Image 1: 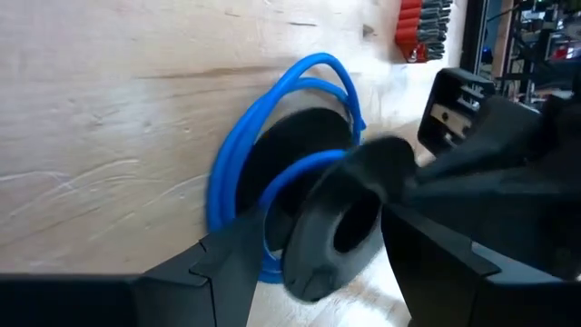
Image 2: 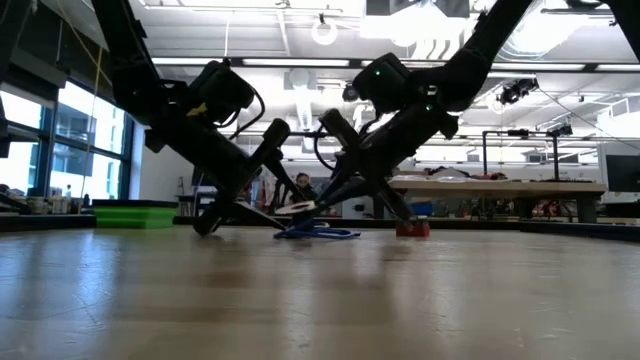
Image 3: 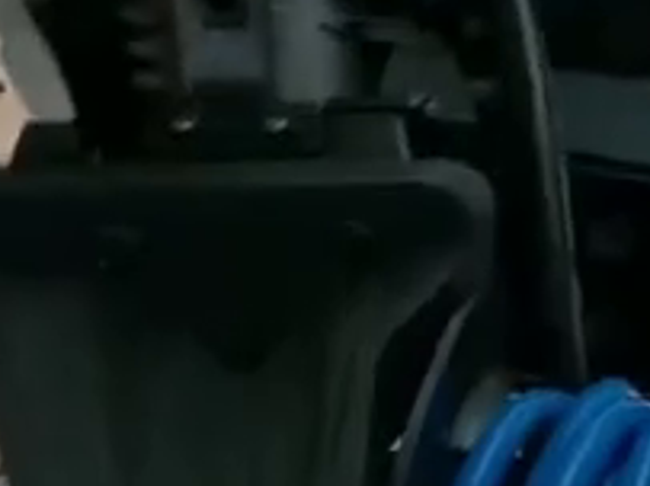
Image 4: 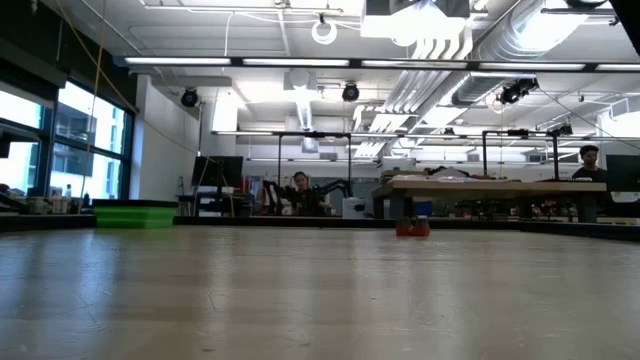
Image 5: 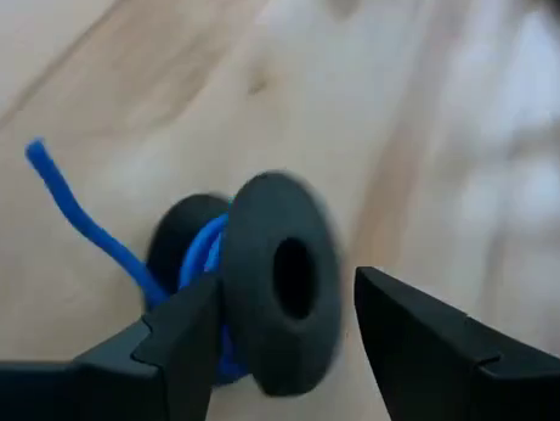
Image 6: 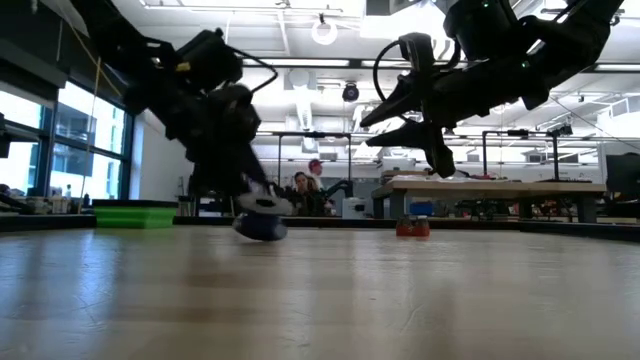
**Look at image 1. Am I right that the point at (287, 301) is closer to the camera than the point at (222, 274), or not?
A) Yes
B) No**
B)

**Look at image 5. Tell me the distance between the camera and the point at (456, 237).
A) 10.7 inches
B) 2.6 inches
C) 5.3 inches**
A)

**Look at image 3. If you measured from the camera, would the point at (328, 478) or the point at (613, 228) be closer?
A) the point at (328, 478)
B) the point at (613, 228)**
A)

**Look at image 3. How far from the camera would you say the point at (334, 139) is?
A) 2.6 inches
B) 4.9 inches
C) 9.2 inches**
B)

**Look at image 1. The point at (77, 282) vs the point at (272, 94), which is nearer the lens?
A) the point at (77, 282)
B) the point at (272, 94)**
A)

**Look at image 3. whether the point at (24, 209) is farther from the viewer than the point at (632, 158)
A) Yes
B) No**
B)

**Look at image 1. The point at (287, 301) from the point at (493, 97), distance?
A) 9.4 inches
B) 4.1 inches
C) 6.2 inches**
C)

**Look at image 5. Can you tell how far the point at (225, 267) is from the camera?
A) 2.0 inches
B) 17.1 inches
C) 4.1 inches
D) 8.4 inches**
C)

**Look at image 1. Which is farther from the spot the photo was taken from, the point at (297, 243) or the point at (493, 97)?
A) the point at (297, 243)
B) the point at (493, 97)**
B)

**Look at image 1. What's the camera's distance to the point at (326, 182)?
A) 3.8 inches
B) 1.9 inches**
A)

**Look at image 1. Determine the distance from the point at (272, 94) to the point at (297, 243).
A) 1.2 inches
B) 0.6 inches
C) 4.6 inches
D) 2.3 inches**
D)

